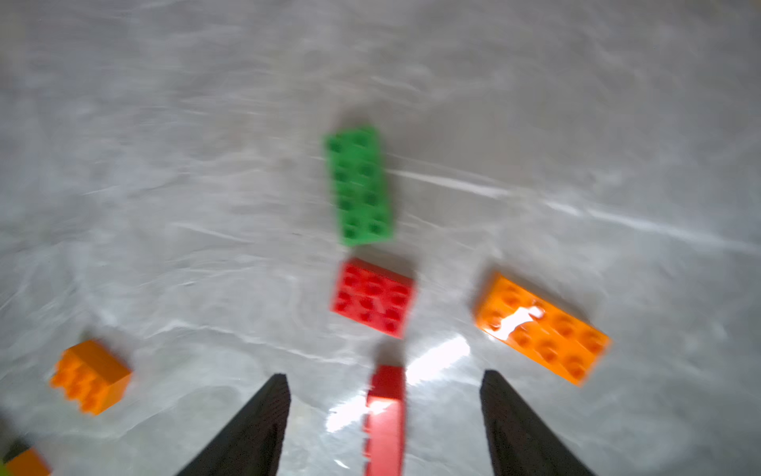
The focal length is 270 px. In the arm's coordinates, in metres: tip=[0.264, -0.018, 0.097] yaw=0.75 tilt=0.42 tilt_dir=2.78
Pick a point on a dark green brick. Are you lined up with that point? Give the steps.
Dark green brick: at (352, 147)
Where the gripper would land: (402, 313)
Error right in the picture ≈ -0.030 m
Error up in the picture ≈ 0.094 m
Picture right, in the arm's axes = (cos(yaw), sin(yaw)) = (cos(0.75), sin(0.75)) = (0.732, 0.682)
Picture up, in the arm's axes = (-sin(yaw), cos(yaw)) = (-0.682, 0.732)
Move = error right × picture right + error up × picture up = -0.030 × (0.732, 0.682) + 0.094 × (-0.682, 0.732) = (-0.086, 0.048) m
Goal = tip + move = (0.264, -0.018) + (-0.086, 0.048) = (0.178, 0.030) m
Length of the move = √((-0.086)² + 0.048²) = 0.098 m
Lined up (within 0.02 m)? 0.098 ≥ 0.02, so no
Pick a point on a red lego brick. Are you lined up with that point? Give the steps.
Red lego brick: at (373, 293)
Where the gripper would land: (402, 313)
Error right in the picture ≈ -0.018 m
Error up in the picture ≈ 0.011 m
Picture right, in the arm's axes = (cos(yaw), sin(yaw)) = (cos(0.75), sin(0.75)) = (0.732, 0.682)
Picture up, in the arm's axes = (-sin(yaw), cos(yaw)) = (-0.682, 0.732)
Move = error right × picture right + error up × picture up = -0.018 × (0.732, 0.682) + 0.011 × (-0.682, 0.732) = (-0.021, -0.004) m
Goal = tip + move = (0.264, -0.018) + (-0.021, -0.004) = (0.243, -0.022) m
Length of the move = √((-0.021)² + (-0.004)²) = 0.021 m
Lined up (within 0.02 m)? 0.021 ≥ 0.02, so no
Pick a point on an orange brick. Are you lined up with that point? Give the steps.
Orange brick: at (91, 375)
Where the gripper would land: (402, 313)
Error right in the picture ≈ -0.253 m
Error up in the picture ≈ -0.066 m
Picture right, in the arm's axes = (cos(yaw), sin(yaw)) = (cos(0.75), sin(0.75)) = (0.732, 0.682)
Picture up, in the arm's axes = (-sin(yaw), cos(yaw)) = (-0.682, 0.732)
Move = error right × picture right + error up × picture up = -0.253 × (0.732, 0.682) + (-0.066) × (-0.682, 0.732) = (-0.140, -0.221) m
Goal = tip + move = (0.264, -0.018) + (-0.140, -0.221) = (0.124, -0.239) m
Length of the move = √((-0.140)² + (-0.221)²) = 0.262 m
Lined up (within 0.02 m)? 0.262 ≥ 0.02, so no
